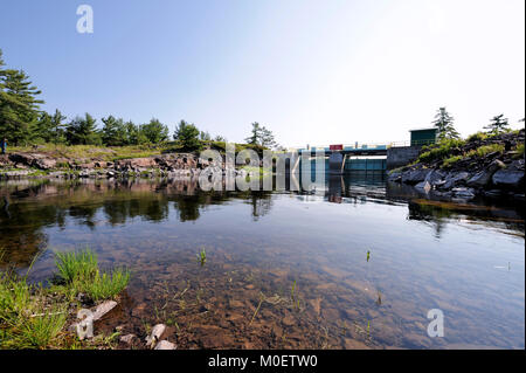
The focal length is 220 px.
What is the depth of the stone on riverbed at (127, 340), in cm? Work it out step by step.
Endpoints: (119, 338), (135, 338)
Actual size: about 25.1 cm
Size in the image = 135 - 119 = 16 px
Depth = focal length * actual size / size in the image = 220 * 25.1 / 16 = 345.1 cm
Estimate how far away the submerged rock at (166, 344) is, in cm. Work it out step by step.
Endpoints: (154, 347), (176, 347)
Actual size: about 31.4 cm
Size in the image = 176 - 154 = 22 px
Depth = focal length * actual size / size in the image = 220 * 31.4 / 22 = 314.0 cm
